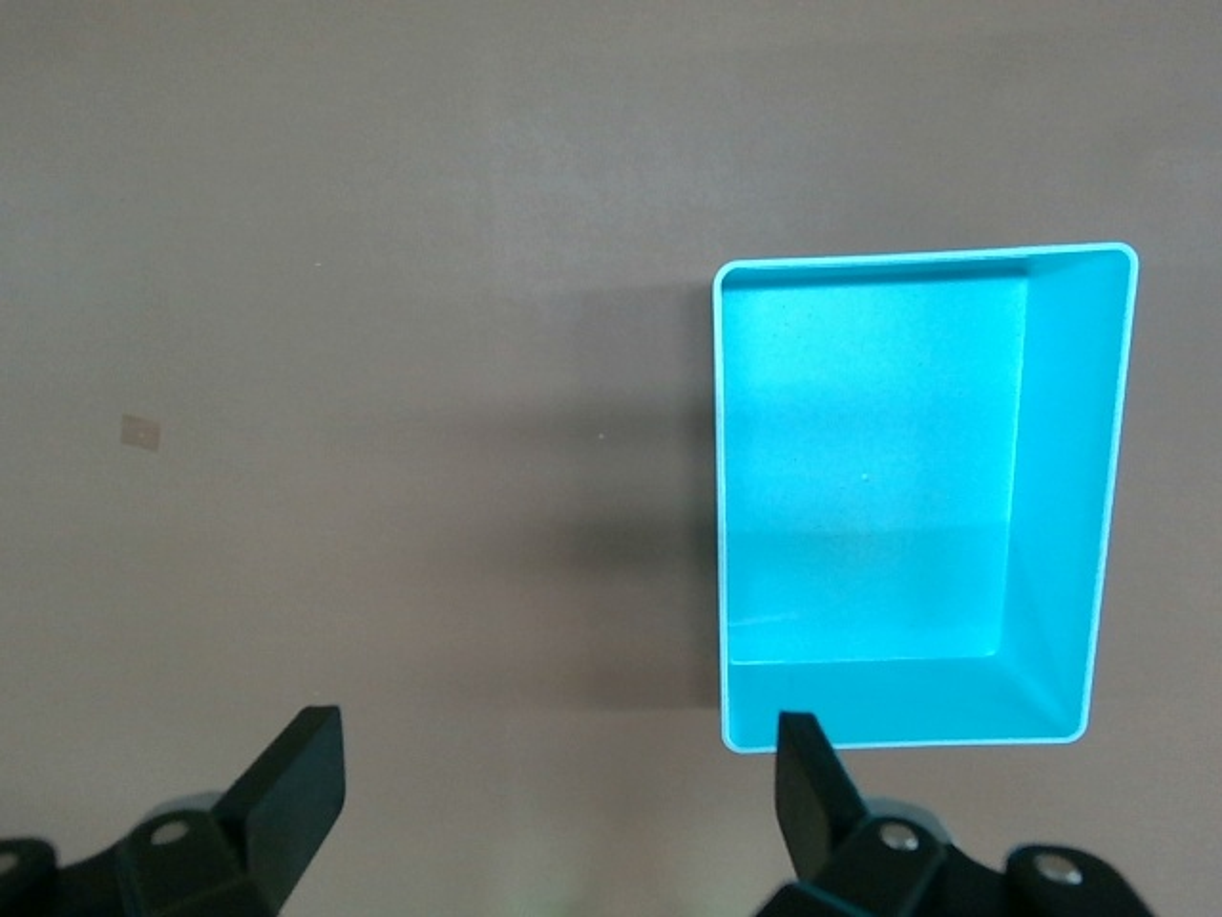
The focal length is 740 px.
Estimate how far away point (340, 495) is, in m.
0.57
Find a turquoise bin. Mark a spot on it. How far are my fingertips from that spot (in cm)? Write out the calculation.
Where the fingertips would meet: pixel (567, 730), depth ≈ 16.4 cm
Turquoise bin: pixel (919, 405), depth ≈ 53.8 cm
Ahead = object depth − fingertip depth = 53.8 − 16.4 = 37.4 cm
Right of the fingertips ≈ 23.3 cm
Down from the fingertips ≈ -10.0 cm
Straight-line distance = √(ahead² + right² + down²) = √(37.4² + 23.3² + (-10.0)²) = 45.2 cm
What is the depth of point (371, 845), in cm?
63.8
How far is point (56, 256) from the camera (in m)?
0.53
